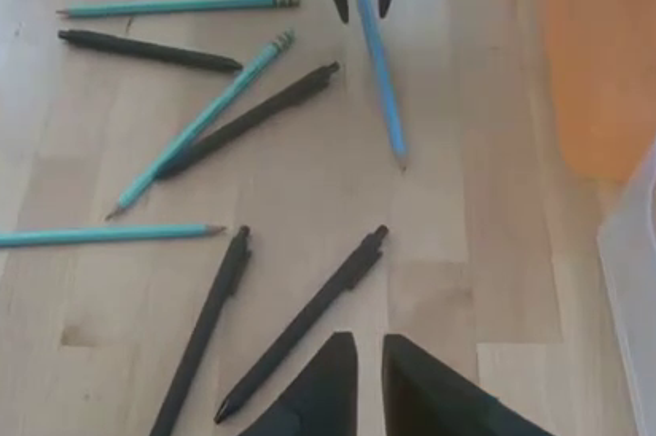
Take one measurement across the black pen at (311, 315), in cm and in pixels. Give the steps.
Actual span: about 14.5 cm
Edge pixels: (217, 422), (387, 231)
Span in pixels = sqrt((387 - 217)^2 + (422 - 231)^2) = 256 px
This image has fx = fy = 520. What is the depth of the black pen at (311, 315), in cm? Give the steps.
Distance from the camera = focal length * actual span / span in pixels = 520 * 14.5 / 256 = 29.5 cm
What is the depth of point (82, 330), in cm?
29.7
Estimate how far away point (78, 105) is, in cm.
36.2
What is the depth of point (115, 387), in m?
0.283
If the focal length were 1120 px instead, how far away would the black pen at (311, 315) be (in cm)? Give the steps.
Distance from the camera = focal length * actual span / span in pixels = 1120 * 14.5 / 256 = 63.4 cm
